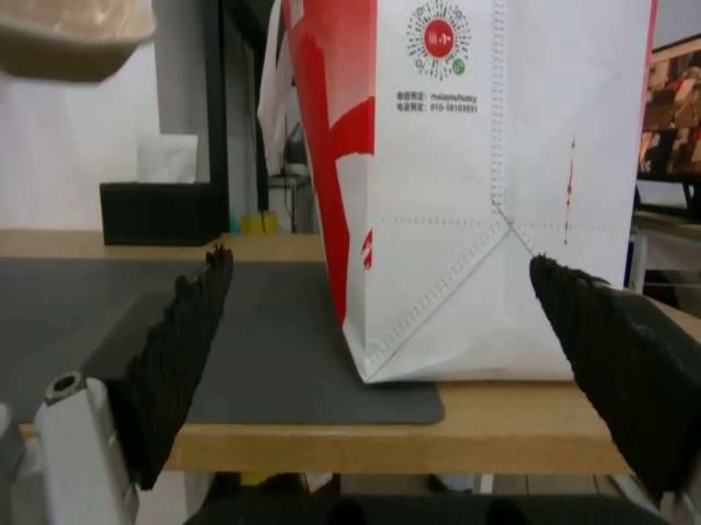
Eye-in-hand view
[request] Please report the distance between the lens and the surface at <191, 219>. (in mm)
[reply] 708 mm.
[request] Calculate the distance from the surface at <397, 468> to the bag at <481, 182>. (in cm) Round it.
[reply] 16 cm.
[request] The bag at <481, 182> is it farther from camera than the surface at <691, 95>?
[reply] No.
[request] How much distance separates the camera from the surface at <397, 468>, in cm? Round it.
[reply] 24 cm.
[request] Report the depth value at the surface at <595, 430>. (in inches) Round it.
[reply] 10 in.
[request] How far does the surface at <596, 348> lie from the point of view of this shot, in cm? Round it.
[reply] 9 cm.
